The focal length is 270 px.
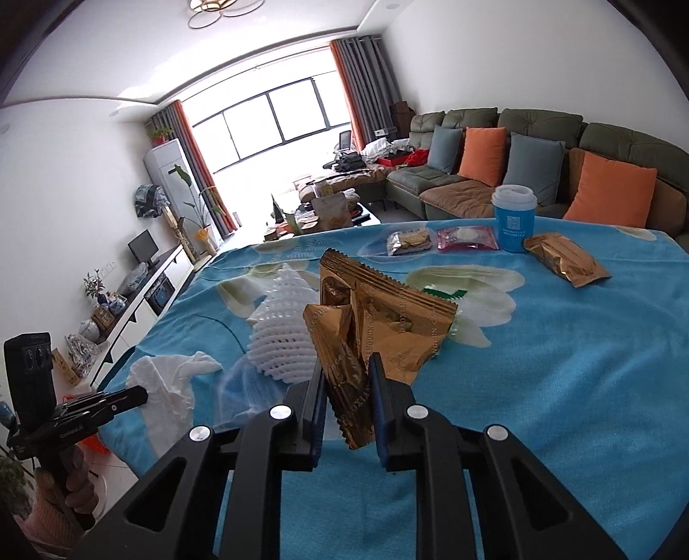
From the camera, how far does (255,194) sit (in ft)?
15.033

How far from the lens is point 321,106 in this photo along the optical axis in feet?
13.382

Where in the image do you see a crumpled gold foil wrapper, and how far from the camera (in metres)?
[379, 318], 0.139 metres

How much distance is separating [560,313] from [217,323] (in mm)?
411

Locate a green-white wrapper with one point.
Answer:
[443, 295]

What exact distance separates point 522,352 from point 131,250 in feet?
9.985

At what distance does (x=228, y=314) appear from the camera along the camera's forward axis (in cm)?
34.9

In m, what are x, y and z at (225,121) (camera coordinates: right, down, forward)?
(-2.304, -3.357, 3.790)

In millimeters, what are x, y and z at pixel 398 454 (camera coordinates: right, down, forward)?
(15, 45, 66)

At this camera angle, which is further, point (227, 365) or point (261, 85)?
point (261, 85)

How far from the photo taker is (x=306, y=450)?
0.067m

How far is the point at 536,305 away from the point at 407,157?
262.0cm

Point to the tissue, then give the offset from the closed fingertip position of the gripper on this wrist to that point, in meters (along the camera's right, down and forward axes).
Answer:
(172,374), offset (-0.171, 0.038, 0.079)

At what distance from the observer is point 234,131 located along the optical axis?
3993 millimetres

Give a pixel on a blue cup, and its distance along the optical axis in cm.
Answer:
[514, 217], 25.6 cm

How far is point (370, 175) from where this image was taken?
2272mm

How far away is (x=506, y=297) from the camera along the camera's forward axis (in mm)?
230

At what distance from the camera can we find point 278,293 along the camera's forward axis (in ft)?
0.770

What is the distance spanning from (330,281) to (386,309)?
0.113ft

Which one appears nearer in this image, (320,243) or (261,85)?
(320,243)

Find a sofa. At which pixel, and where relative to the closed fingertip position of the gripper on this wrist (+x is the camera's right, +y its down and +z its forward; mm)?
(538, 125), offset (1134, -1063, 866)

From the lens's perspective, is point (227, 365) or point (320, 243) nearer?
point (227, 365)
